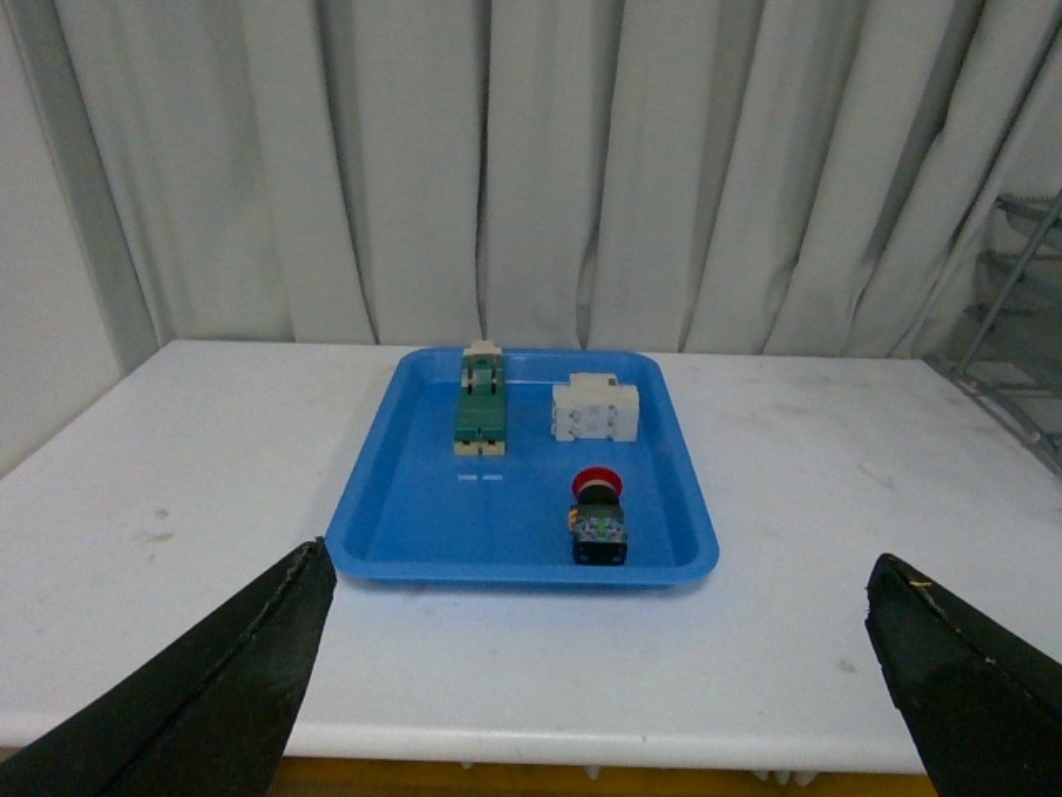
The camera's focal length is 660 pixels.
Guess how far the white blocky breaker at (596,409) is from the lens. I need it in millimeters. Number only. 587
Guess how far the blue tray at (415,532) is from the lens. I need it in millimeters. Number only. 496
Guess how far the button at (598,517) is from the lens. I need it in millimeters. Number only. 464
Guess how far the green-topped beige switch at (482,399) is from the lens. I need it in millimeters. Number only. 601
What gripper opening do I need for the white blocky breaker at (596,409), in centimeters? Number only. 7.6
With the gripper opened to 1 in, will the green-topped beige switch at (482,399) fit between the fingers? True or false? False
